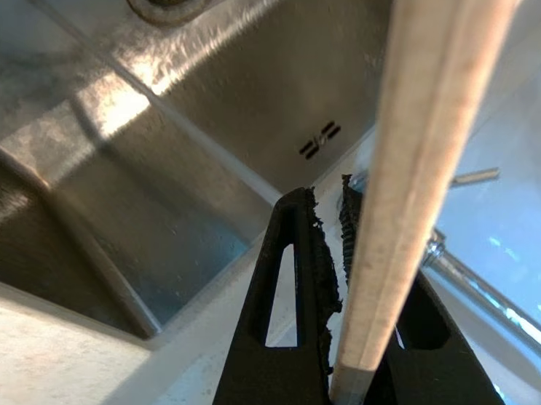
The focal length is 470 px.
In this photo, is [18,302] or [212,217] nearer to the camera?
[18,302]

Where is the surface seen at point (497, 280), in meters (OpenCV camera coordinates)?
(0.245, 0.084, 0.494)

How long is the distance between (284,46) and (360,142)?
14.5 cm

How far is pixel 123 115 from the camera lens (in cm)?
49.9

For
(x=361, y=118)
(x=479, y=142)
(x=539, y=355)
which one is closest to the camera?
(x=539, y=355)

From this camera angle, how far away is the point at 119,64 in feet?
1.504

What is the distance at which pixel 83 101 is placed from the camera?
455 millimetres

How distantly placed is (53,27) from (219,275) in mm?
252

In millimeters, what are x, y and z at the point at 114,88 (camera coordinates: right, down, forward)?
(-155, -114, 473)

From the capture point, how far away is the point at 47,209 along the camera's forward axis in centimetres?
46.1

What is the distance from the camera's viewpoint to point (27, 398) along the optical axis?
0.293 meters

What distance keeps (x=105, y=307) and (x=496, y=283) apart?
0.395 m

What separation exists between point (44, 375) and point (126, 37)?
306 millimetres

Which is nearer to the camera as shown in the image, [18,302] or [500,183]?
[18,302]

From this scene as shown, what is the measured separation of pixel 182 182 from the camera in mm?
476

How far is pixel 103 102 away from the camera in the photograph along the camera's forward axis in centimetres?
47.4

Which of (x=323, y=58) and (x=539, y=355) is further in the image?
(x=323, y=58)

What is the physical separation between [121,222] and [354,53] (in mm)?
305

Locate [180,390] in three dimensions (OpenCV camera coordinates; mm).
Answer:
(-92, 194, 474)

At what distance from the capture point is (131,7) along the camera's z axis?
43.1 cm

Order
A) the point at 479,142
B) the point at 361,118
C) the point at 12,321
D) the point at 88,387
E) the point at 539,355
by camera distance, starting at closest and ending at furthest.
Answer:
the point at 12,321
the point at 88,387
the point at 539,355
the point at 361,118
the point at 479,142

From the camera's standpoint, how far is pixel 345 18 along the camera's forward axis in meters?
0.534

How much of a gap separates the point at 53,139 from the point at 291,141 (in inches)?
9.14
